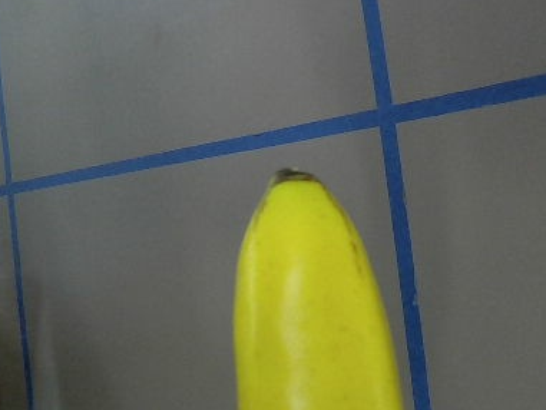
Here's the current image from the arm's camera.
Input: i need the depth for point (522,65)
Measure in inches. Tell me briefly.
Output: The camera is 12.6 in from point (522,65).
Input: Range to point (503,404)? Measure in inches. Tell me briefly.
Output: Approximately 13.4 in.
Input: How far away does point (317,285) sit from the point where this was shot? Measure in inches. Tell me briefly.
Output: It's roughly 6.0 in from the lens.
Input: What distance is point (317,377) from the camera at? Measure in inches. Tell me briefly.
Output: About 5.7 in.
